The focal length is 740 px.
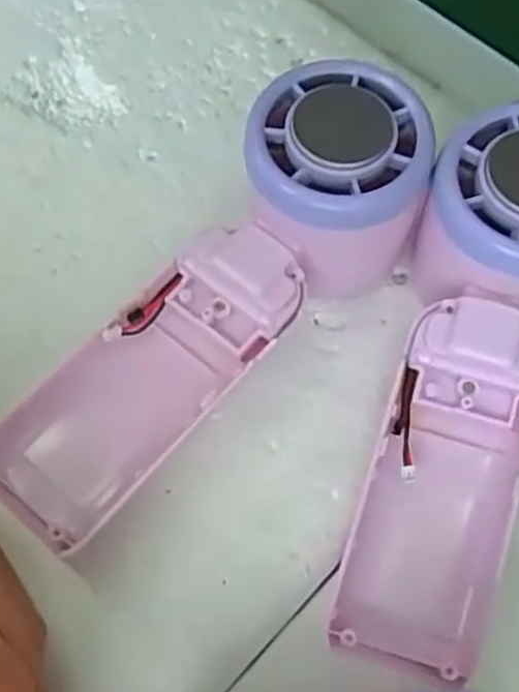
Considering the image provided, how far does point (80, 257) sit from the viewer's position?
26.7 cm

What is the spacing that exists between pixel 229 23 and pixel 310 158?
0.408 feet

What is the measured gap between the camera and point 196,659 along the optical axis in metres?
0.211

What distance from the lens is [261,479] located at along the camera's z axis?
229 millimetres

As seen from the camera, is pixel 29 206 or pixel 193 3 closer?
pixel 29 206

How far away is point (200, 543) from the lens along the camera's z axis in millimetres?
220

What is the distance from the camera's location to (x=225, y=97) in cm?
29.4

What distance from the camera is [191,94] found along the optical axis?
295 mm

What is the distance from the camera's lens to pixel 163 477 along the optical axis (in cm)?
22.6

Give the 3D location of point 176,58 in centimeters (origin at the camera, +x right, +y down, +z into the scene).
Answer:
(-3.3, -11.4, 30.2)

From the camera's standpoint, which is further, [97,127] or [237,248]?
[97,127]

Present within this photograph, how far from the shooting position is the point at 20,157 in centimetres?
28.0

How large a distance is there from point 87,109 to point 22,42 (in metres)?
0.039

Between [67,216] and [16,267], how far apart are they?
0.026 meters

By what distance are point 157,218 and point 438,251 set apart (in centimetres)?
10.5

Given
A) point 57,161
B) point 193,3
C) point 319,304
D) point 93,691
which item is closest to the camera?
point 93,691

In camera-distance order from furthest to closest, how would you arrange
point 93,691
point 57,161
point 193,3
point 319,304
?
point 193,3, point 57,161, point 319,304, point 93,691

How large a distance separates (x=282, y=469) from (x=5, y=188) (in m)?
0.143

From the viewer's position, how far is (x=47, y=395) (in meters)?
0.217

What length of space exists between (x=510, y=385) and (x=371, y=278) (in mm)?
61

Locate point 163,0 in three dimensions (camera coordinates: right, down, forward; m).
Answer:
(-0.038, -0.140, 0.311)

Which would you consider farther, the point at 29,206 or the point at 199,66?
the point at 199,66

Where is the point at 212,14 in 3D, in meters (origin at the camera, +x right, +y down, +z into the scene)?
(-0.019, -0.134, 0.308)
